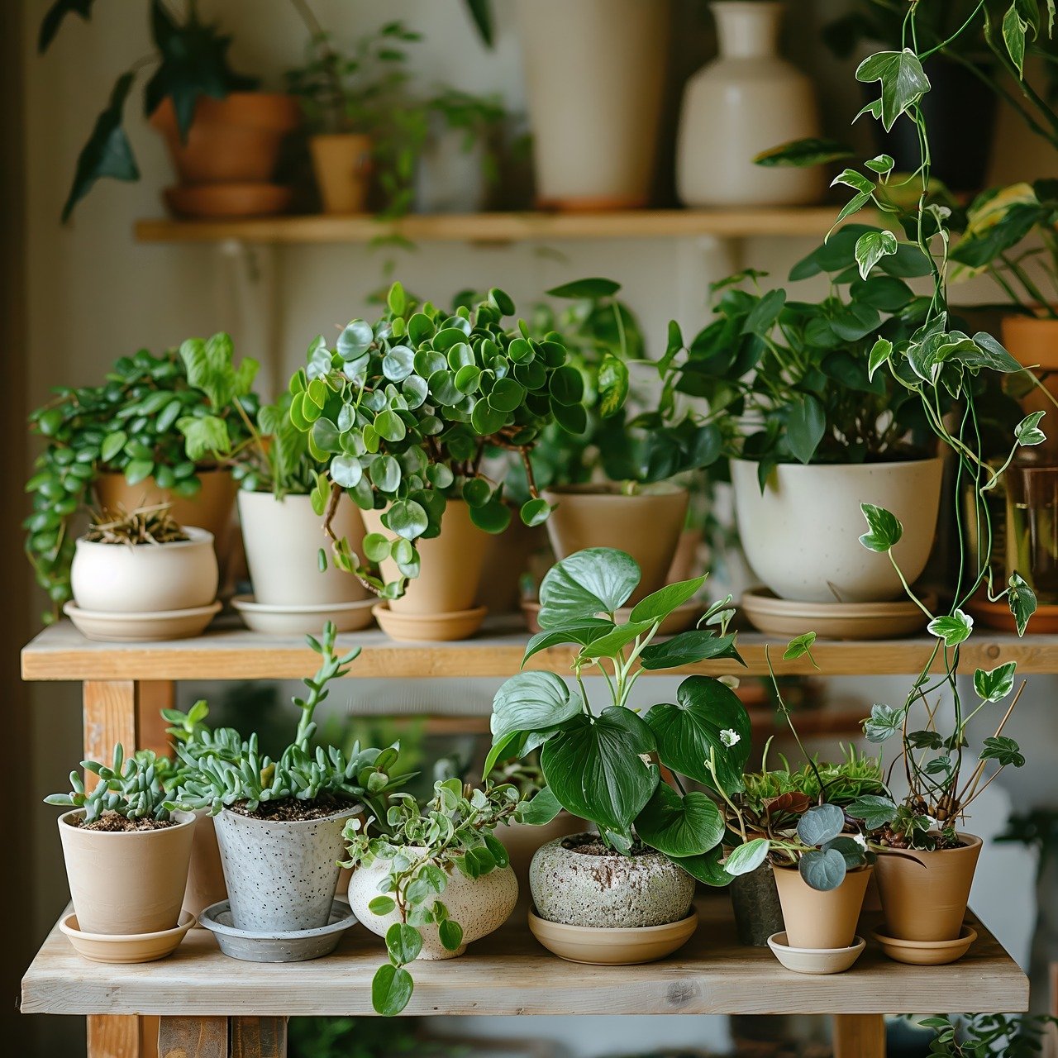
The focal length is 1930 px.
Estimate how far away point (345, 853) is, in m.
2.043
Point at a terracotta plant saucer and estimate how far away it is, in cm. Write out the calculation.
Position in the image: (834, 616)
Edges: (743, 612), (925, 620)
Span in pixels = sqrt((925 - 743)**2 + (620 - 612)**2) = 182 px
Actual span ~ 19.7 cm
Depth = focal length * actual span / span in pixels = 1930 * 19.7 / 182 = 208.9 cm
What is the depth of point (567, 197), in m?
2.765
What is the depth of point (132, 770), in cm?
202.4
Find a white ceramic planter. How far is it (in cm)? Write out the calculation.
Position in the image: (833, 526)
Edges: (740, 532), (934, 520)
Span in pixels = sqrt((934 - 740)**2 + (532 - 520)**2) = 194 px
Actual span ~ 21.0 cm
Depth = focal length * actual span / span in pixels = 1930 * 21.0 / 194 = 208.9 cm
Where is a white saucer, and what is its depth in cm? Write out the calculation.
Position in the image: (140, 623)
Edges: (74, 624), (212, 619)
Span in pixels = sqrt((212 - 74)**2 + (624 - 619)**2) = 138 px
Actual span ~ 14.9 cm
Depth = focal length * actual span / span in pixels = 1930 * 14.9 / 138 = 208.4 cm
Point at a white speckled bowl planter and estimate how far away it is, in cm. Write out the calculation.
Position in the image: (456, 896)
Edges: (350, 900), (513, 907)
Span in pixels = sqrt((513 - 350)**2 + (907 - 900)**2) = 163 px
Actual span ~ 16.8 cm
Depth = focal length * actual span / span in pixels = 1930 * 16.8 / 163 = 198.9 cm
